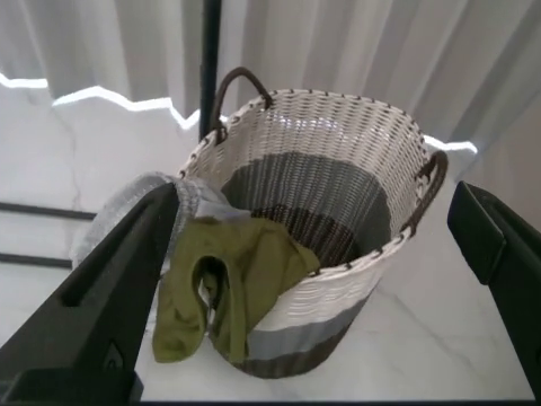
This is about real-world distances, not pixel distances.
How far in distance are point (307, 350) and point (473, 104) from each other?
45.05 inches

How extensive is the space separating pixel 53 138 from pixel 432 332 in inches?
47.62

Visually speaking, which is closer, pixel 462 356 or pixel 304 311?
pixel 304 311

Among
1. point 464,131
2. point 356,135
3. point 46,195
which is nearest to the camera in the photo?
point 356,135

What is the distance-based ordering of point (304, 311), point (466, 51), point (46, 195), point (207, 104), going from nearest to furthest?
1. point (304, 311)
2. point (207, 104)
3. point (46, 195)
4. point (466, 51)

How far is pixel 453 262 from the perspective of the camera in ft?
3.471

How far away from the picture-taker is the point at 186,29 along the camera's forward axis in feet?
3.645

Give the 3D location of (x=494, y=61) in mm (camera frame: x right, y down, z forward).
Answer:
(746, -472, 1163)

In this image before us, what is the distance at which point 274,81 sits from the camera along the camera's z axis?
49.21 inches

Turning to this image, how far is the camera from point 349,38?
1.137 meters

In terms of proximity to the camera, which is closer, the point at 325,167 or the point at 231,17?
the point at 325,167

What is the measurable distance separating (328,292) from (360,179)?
425mm

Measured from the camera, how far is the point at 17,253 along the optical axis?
85.5 cm

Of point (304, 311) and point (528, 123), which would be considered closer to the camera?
point (304, 311)

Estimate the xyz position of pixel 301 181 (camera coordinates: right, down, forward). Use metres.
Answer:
(0.071, -0.050, 0.822)

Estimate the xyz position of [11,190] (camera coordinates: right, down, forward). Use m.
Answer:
(-0.677, -0.034, 0.971)

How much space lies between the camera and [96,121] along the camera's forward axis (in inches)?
47.69

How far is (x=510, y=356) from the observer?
87.1cm

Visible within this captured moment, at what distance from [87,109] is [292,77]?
2.299ft

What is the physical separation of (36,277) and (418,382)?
0.885m

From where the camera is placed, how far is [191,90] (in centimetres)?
125.0

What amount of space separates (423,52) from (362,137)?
61.1 cm

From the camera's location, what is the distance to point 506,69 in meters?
1.186
